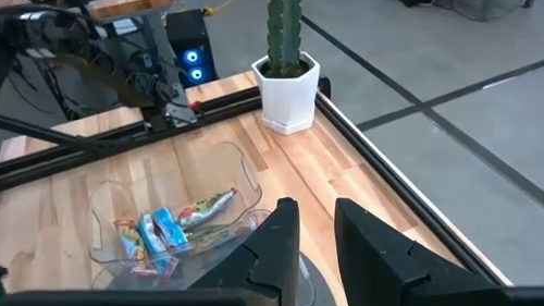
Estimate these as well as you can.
1. Tell me: the surface at column 50, row 278 or the surface at column 506, row 171, which is nearer the camera?
the surface at column 50, row 278
2. Which one is more in the foreground, the surface at column 40, row 51 or the surface at column 240, row 16?
the surface at column 40, row 51
3. Find the depth of the surface at column 301, row 85.
71.7 cm
4. Next, the distance between the surface at column 50, row 278 and the surface at column 540, row 12.
391.9 cm
